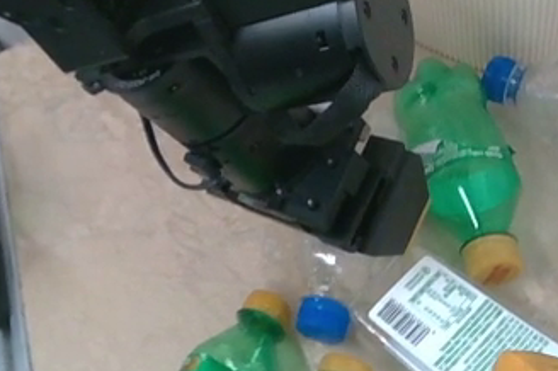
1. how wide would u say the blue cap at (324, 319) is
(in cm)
3.2 cm
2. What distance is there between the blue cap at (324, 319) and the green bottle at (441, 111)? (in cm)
15.6 cm
